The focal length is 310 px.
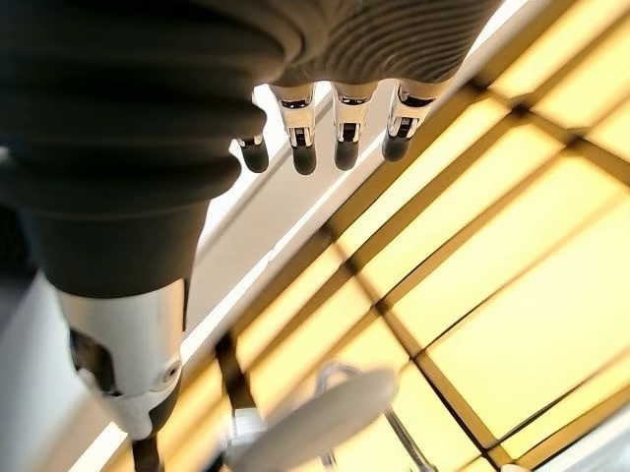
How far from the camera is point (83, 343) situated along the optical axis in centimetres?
8.5

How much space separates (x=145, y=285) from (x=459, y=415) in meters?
0.983

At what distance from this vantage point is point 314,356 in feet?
3.582

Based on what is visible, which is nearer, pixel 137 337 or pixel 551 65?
pixel 137 337

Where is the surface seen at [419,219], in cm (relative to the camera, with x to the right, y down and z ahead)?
(38.5, -10.0, 99.9)

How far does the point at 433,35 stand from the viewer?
7.9 centimetres

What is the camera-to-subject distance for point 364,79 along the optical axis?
0.096m

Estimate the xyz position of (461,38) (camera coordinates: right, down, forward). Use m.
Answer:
(0.042, -0.056, 0.082)

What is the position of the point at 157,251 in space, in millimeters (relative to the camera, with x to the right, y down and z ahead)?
(-34, 0, 74)

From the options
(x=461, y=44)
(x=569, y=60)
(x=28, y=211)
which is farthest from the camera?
(x=569, y=60)

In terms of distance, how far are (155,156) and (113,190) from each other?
0.010 metres

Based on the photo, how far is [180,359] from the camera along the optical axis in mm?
114

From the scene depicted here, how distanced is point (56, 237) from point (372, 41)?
8.8cm

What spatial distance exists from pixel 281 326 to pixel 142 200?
1.147 metres

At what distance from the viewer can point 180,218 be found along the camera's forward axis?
0.241ft

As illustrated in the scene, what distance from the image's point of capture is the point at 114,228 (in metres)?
0.068

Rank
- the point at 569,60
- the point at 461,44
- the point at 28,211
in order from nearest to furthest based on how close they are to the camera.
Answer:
the point at 28,211 → the point at 461,44 → the point at 569,60

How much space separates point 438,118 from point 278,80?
1098 millimetres

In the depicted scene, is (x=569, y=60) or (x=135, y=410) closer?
(x=135, y=410)

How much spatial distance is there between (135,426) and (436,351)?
93.7 cm

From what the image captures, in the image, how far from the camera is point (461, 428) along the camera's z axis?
820mm

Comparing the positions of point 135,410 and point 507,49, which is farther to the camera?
point 507,49

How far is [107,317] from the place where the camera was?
0.259 ft
